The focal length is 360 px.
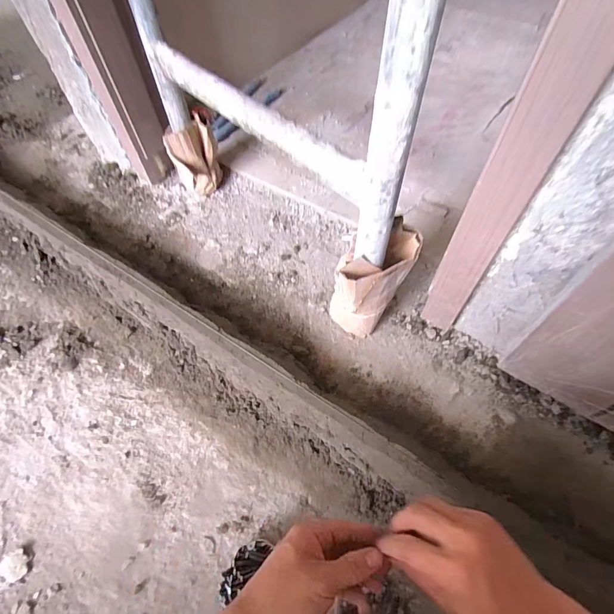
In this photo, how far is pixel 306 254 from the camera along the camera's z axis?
2.824ft

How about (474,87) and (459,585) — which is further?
(474,87)

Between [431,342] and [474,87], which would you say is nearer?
[431,342]

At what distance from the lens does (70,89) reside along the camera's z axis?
0.912 metres

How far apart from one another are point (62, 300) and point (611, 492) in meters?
1.094

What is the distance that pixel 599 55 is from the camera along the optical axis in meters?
0.318

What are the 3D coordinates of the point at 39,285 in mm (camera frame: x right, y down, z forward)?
(-622, -49, 837)

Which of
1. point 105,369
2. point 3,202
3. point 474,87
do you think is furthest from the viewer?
point 474,87

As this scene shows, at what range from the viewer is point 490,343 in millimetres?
691

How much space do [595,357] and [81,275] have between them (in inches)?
38.42

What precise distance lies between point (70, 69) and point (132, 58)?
174mm

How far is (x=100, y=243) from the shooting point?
2.866 feet

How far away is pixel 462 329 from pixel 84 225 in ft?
3.086

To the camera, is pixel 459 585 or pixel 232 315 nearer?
pixel 459 585

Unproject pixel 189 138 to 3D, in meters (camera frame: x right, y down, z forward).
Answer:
(-0.275, -0.394, 0.841)

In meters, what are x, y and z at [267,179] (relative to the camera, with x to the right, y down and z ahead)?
(-0.107, -0.348, 0.984)

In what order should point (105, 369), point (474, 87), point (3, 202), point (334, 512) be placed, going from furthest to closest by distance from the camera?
point (474, 87) > point (3, 202) > point (105, 369) > point (334, 512)

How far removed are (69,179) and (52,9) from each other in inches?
17.28

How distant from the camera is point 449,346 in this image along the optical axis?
0.712 m

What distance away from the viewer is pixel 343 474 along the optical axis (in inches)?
23.49

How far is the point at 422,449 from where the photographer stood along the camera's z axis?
0.577m

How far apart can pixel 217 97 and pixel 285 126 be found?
17.4 cm

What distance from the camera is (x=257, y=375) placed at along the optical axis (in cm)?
63.4
